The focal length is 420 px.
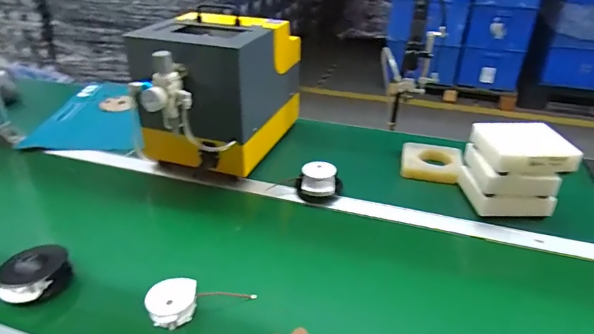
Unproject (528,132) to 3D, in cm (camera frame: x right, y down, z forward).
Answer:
(43.1, -6.4, 78.7)

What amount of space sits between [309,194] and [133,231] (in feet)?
1.575

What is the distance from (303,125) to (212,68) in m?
0.350

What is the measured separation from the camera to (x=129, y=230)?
1037mm

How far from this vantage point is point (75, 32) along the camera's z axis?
250.2 cm

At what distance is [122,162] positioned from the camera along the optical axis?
3.179 ft

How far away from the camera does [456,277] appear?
2.987 feet

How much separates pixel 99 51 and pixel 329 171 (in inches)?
87.44

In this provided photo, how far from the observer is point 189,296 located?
60.5 cm

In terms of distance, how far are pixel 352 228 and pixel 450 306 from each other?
0.268 metres

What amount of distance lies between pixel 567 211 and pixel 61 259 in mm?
861

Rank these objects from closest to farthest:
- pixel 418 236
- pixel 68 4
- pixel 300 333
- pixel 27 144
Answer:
pixel 300 333, pixel 418 236, pixel 27 144, pixel 68 4

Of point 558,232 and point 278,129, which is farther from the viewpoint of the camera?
point 278,129

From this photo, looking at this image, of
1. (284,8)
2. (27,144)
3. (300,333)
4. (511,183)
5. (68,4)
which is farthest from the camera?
(284,8)

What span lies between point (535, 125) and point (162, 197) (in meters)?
0.801

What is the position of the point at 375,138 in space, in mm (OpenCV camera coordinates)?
(186, -68, 1005)

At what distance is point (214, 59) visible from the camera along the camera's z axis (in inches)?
29.55

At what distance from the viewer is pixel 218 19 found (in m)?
0.907

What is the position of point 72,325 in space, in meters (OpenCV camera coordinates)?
(-0.625, 0.441, 1.181)

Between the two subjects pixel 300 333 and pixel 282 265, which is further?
pixel 282 265

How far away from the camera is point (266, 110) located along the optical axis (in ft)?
2.997

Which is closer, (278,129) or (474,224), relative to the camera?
(474,224)

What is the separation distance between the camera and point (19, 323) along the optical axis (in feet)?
3.946
